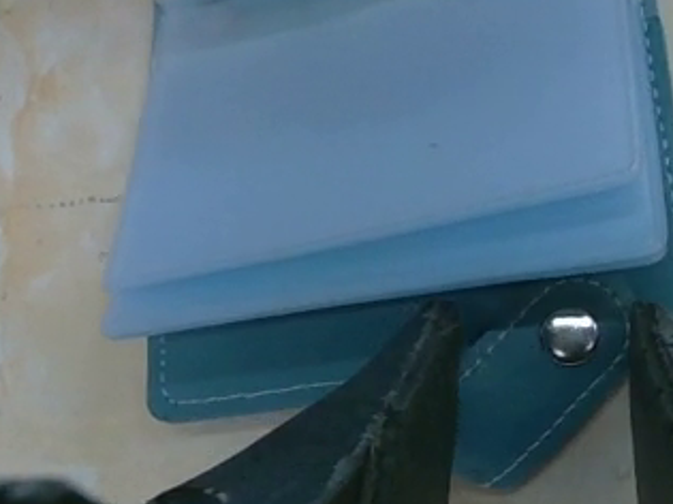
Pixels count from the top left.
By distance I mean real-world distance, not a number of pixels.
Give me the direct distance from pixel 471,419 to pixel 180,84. 0.082 m
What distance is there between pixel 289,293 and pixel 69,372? Around 0.071 m, point to point.
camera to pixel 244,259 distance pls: 0.158 m, roughly.
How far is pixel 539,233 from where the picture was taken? The camera is 0.135 m from pixel 539,233.
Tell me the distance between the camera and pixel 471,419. 0.152 m, roughly.
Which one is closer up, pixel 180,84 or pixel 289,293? Closer: pixel 289,293
